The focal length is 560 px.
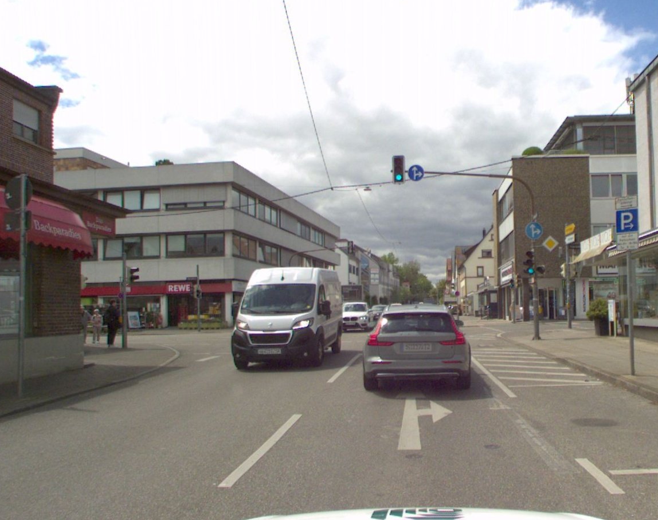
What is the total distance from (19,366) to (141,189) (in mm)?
35728

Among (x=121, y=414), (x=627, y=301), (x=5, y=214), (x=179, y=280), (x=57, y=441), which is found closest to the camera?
(x=57, y=441)

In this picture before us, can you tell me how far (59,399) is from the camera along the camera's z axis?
1004 cm

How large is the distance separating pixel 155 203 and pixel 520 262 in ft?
92.6

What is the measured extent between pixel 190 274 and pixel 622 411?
3934 centimetres

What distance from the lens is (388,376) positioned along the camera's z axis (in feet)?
28.3

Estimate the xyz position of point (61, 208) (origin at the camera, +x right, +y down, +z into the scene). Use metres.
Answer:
(-5.38, -0.99, 12.54)

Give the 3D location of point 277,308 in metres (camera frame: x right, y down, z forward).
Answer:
(-1.19, 1.23, 14.36)

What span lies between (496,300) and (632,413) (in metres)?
46.7

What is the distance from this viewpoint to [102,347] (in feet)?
72.3

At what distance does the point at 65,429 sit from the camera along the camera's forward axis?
7.67 m

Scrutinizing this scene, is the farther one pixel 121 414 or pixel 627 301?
pixel 627 301

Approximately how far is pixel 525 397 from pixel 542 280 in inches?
1243

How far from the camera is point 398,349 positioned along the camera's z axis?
8.40m

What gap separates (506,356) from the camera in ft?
46.0

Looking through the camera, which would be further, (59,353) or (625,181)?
(625,181)

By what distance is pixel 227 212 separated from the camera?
43.4 m

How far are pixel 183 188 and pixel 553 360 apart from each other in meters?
36.7

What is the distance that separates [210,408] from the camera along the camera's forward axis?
335 inches

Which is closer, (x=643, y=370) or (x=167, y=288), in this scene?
(x=643, y=370)

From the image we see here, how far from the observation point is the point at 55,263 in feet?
43.9

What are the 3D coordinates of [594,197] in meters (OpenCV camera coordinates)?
(17.79, -4.12, 35.10)

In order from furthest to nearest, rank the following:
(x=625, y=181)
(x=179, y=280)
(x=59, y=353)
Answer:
(x=179, y=280)
(x=625, y=181)
(x=59, y=353)
